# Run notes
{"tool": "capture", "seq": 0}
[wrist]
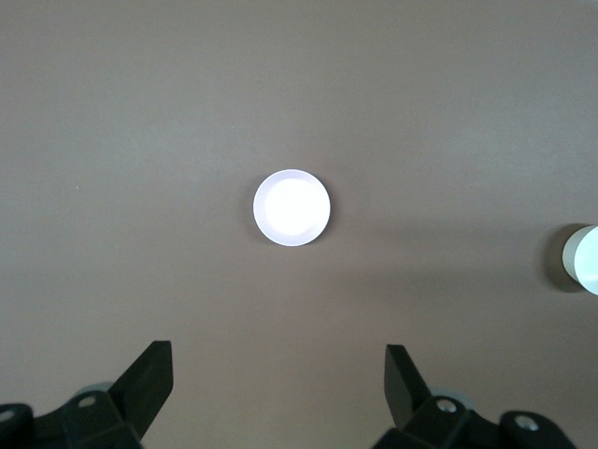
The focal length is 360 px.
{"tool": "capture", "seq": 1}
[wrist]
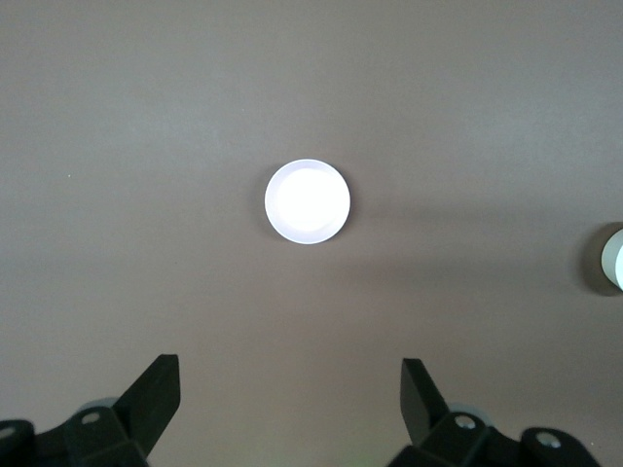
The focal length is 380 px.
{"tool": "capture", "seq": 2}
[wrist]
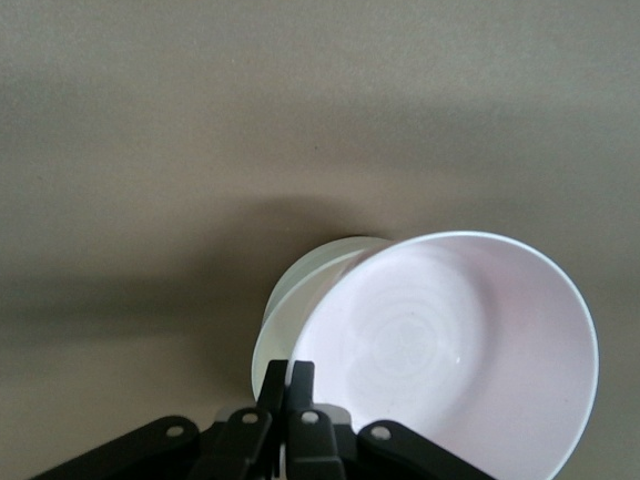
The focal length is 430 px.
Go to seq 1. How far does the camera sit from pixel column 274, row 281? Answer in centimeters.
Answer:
58.9
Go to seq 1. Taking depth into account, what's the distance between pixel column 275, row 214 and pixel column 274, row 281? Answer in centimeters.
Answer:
10.7
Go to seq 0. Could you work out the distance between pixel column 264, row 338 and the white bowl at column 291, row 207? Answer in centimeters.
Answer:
23.0
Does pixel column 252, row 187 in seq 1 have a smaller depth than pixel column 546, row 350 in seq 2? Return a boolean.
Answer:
False
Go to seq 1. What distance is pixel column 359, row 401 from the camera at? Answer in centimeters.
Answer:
61.3
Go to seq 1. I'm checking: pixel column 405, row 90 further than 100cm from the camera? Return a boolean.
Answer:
False
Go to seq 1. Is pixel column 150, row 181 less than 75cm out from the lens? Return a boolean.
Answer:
True
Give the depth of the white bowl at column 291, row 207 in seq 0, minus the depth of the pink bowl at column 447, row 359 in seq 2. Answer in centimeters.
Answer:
40.5
